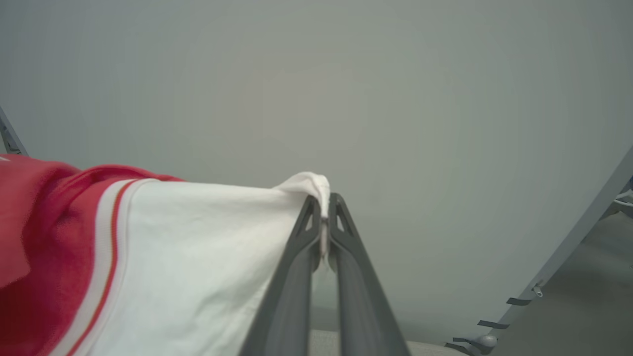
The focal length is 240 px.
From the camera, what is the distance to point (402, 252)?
0.46 meters

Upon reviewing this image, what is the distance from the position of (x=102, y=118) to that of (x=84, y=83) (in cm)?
6.0

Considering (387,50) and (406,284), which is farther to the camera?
(406,284)

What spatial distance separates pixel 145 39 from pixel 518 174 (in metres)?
0.58

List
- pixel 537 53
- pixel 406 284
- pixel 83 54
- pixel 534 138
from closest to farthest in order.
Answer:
pixel 537 53 < pixel 534 138 < pixel 83 54 < pixel 406 284

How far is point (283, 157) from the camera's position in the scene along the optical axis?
40.9 cm

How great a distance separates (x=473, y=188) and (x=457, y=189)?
22mm

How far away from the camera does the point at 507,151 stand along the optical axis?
0.34 meters

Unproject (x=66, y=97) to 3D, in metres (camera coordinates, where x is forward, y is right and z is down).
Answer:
(0.400, -0.432, -0.138)

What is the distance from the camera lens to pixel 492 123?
1.072 feet

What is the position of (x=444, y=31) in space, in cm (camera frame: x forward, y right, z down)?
(30.0, 16.2, -18.3)

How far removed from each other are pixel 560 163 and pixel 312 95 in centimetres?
36.1

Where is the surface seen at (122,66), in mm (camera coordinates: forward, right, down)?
(371, -304, -174)

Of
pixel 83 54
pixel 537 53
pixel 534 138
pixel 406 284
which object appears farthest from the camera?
pixel 406 284

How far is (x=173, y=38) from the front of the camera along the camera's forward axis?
34.6cm

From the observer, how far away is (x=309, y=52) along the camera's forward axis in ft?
1.09

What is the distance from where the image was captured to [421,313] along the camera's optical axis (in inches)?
20.29

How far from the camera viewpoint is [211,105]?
382 millimetres

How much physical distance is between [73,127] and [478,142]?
0.67 meters

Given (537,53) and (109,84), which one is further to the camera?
(109,84)

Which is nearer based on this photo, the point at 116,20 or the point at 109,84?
the point at 116,20

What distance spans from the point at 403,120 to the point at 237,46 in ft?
0.85

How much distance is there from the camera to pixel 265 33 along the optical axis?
0.33m
